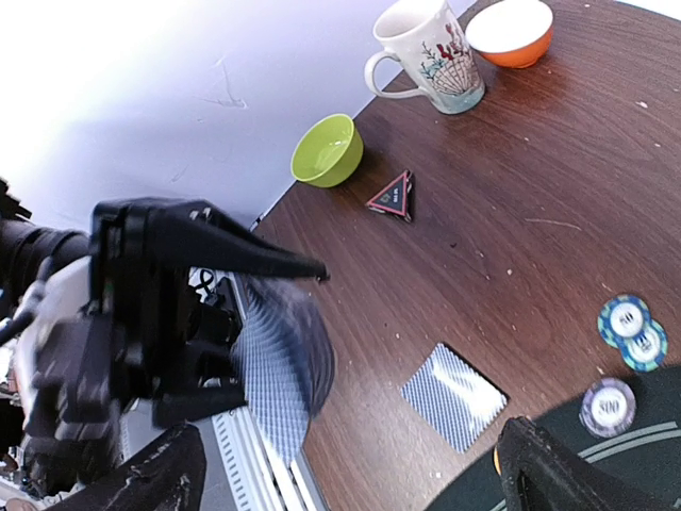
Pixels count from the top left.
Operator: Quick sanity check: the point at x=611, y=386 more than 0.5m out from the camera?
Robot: no
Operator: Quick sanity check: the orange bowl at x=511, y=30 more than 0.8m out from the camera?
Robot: no
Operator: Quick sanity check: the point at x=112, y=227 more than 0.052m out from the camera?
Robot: yes
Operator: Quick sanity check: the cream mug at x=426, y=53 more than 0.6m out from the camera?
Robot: no
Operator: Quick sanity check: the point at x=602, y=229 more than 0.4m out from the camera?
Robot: no
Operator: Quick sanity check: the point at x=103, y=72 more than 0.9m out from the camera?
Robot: no
